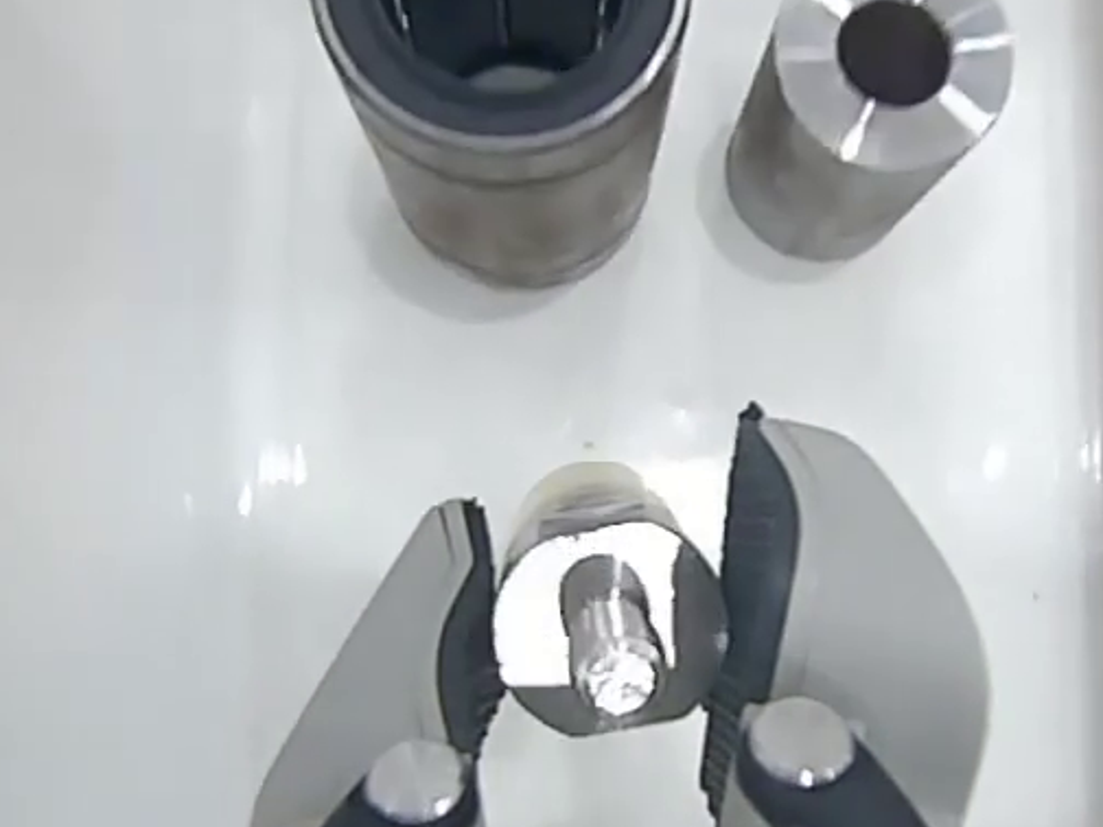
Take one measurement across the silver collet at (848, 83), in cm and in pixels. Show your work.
True span ≈ 3.6 cm
Opposite edges: (779, 14), (942, 177)
Span in pixels = √((942 − 779)² + (177 − 14)²) = 231 px
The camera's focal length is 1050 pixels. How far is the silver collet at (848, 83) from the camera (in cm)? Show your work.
Depth = focal length × true span / span in pixels = 1050 × 3.6 / 231 = 16.4 cm
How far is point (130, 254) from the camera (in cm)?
18.7
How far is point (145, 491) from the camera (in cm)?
19.0
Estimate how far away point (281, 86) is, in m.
0.206
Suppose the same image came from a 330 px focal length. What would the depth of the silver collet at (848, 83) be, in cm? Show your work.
Depth = focal length × true span / span in pixels = 330 × 3.6 / 231 = 5.1 cm
